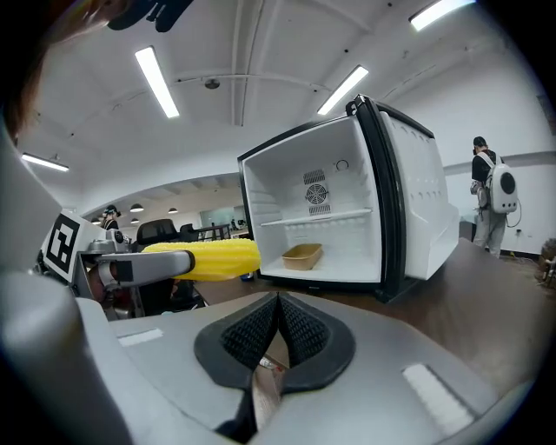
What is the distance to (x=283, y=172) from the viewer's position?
23.22 inches

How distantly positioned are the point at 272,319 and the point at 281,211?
53.9 cm

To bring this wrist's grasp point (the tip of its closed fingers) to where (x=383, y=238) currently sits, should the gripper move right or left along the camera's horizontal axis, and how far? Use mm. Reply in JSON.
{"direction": "right", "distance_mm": 252}

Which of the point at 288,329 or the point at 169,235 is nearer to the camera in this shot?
the point at 288,329

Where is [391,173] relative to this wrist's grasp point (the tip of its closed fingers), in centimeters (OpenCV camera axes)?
(23.4, -15.3, 10.0)

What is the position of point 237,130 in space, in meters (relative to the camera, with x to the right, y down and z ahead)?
(-1.029, -2.338, 2.848)

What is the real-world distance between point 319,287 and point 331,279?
47mm

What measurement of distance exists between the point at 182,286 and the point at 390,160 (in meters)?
1.36

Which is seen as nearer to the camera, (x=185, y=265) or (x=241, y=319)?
(x=241, y=319)

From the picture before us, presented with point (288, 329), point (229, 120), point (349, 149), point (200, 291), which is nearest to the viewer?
point (288, 329)

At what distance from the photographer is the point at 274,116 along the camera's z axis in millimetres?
2794

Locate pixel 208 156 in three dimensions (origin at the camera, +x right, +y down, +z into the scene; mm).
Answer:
(-1695, -1641, 2792)

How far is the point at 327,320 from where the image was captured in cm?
6.4

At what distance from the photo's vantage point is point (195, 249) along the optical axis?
0.13 meters

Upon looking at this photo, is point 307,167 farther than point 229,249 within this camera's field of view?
Yes

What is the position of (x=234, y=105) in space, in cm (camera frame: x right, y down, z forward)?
(-92.9, -247.5, 214.1)

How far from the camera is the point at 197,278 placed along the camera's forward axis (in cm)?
12.8

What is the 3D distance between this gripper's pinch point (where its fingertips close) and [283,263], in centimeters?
40.6

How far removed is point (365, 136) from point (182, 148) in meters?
3.69

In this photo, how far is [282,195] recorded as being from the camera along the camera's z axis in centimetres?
61.4

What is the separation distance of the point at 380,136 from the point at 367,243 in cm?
38.2

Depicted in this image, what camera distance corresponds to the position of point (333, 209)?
1.678 feet

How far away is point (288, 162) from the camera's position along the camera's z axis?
510mm

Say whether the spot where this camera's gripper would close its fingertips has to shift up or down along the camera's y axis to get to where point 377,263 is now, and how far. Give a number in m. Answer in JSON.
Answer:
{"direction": "down", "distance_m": 0.051}

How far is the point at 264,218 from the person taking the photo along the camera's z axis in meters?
0.51

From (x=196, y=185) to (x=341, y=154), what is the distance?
460.7 centimetres

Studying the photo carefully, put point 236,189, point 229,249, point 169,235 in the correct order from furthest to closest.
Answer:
point 236,189 → point 169,235 → point 229,249
